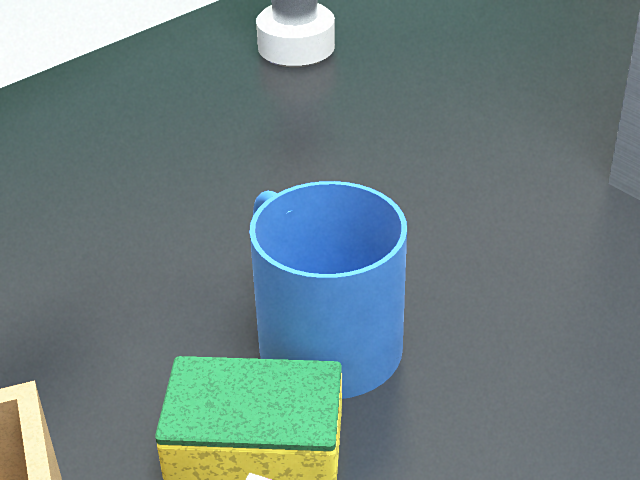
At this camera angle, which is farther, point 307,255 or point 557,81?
point 557,81

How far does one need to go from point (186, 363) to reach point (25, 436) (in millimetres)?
113

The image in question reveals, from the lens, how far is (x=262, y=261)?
567 millimetres

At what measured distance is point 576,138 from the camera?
0.818m

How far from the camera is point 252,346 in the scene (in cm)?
64.4

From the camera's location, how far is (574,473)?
562mm

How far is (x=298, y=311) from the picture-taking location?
569mm

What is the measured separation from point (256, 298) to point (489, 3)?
52.4 centimetres

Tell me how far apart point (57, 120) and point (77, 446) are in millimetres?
356

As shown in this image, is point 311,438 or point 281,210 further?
point 281,210

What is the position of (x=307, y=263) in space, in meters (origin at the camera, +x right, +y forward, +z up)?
(-0.008, 0.651, -0.015)

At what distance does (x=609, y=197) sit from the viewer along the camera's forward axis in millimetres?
756

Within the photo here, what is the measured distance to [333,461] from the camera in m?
0.543

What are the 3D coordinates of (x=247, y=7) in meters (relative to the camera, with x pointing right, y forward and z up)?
(-0.071, 1.013, 0.226)

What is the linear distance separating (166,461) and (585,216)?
0.356 meters

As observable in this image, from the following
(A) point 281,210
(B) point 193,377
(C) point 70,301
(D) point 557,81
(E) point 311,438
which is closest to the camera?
(E) point 311,438

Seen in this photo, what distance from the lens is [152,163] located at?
2.640ft
